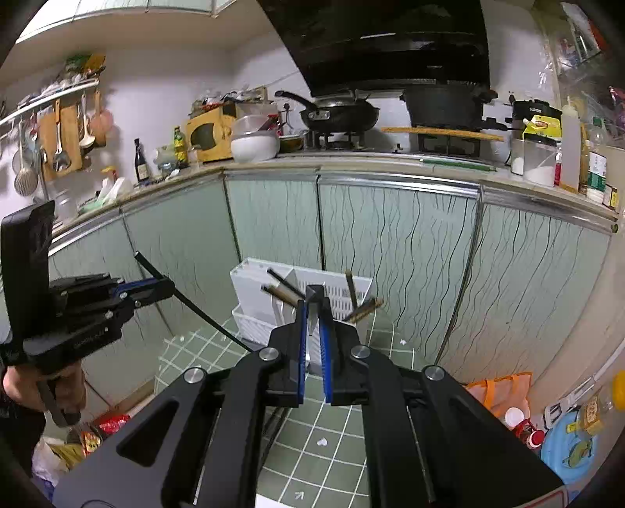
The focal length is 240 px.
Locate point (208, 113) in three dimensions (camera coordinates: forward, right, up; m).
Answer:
(1.042, -0.540, 0.723)

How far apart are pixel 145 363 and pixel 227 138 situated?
109.3 cm

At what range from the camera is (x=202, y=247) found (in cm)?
90.6

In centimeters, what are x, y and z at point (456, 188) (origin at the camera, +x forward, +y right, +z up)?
(46.5, 33.7, 14.2)

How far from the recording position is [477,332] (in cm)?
54.4

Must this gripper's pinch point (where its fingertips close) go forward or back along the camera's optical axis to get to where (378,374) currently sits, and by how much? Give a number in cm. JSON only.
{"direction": "back", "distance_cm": 6.1}

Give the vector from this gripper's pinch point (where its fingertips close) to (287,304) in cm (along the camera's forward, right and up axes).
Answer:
(19.3, -3.2, -3.8)

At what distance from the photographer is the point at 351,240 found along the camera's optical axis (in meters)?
0.70

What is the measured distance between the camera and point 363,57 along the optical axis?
782mm

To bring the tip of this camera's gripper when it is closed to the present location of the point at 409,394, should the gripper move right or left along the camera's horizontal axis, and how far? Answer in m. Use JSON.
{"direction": "right", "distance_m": 0.032}

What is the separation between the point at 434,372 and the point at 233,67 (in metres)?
1.93

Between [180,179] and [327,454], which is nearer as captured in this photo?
[327,454]

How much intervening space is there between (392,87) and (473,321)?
1004mm

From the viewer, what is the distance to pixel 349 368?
76 millimetres

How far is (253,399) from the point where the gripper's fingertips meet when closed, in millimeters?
74

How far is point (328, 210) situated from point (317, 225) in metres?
0.07

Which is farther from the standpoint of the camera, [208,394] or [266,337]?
[266,337]

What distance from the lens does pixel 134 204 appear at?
2.062ft

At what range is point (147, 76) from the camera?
2.821 ft

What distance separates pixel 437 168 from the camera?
1.569 feet

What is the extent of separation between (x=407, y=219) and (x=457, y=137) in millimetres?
413

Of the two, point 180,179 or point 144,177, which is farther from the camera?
point 144,177

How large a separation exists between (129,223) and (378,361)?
83.9cm

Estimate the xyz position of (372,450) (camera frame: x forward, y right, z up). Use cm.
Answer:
(4.3, 1.6, -5.0)

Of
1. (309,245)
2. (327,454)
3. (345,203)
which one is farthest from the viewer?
(309,245)

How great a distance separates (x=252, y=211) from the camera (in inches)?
35.27

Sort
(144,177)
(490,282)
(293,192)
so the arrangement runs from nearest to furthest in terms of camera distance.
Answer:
(490,282) < (293,192) < (144,177)
